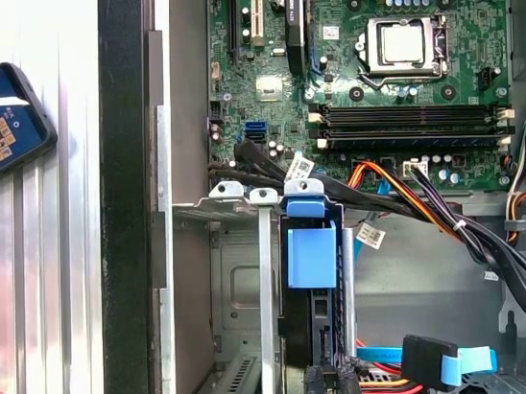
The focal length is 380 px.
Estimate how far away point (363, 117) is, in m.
0.30
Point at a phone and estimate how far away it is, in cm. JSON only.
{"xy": [29, 134], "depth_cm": 31.4}
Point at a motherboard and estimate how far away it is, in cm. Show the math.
Location: (395, 83)
Edges: (209, 95), (509, 95)
Size in pixels = 509 − 209 = 300 px
True size ≈ 24.6 cm
Depth = focal length × true size ÷ size in pixels = 380 × 24.6 ÷ 300 = 31.2 cm
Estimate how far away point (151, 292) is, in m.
0.15
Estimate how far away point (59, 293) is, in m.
0.33
